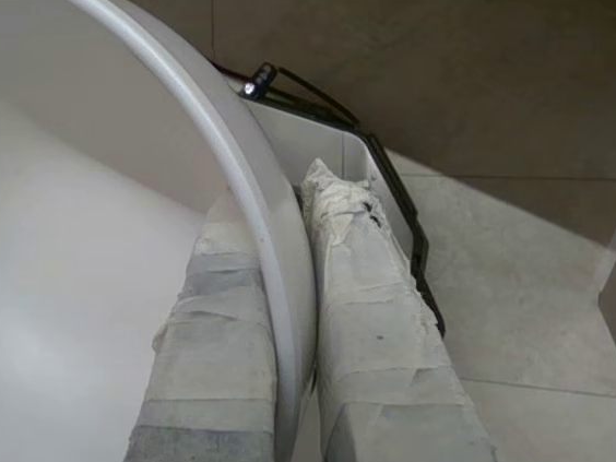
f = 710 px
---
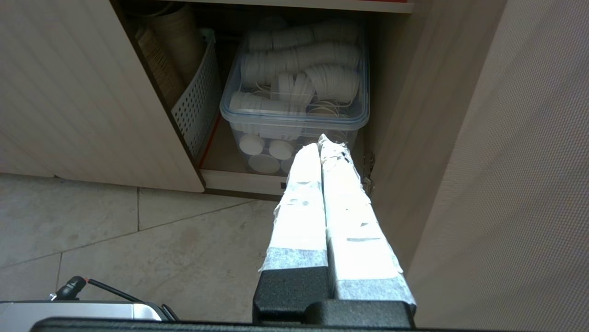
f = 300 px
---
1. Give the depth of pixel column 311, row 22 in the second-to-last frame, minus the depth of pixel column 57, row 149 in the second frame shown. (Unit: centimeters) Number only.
48.8
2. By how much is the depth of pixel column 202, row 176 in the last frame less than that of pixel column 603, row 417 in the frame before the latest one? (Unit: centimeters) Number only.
40.2
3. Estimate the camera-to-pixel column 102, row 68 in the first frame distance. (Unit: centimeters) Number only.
13.9
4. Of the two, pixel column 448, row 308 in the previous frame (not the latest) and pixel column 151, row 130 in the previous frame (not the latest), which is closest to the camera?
pixel column 151, row 130 in the previous frame (not the latest)
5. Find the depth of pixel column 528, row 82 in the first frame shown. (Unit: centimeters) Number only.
109.8
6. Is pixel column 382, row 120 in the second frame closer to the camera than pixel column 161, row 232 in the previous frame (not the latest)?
No.
